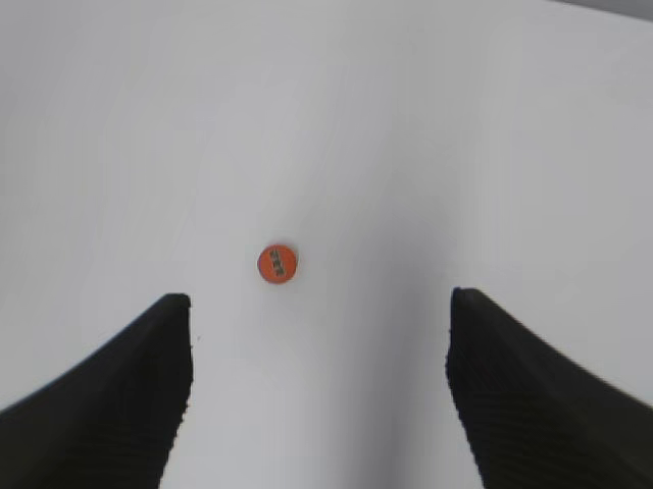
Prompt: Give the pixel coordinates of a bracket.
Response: not in view

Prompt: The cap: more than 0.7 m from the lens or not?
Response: no

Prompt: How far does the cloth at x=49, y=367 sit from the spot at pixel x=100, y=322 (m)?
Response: cloth not visible

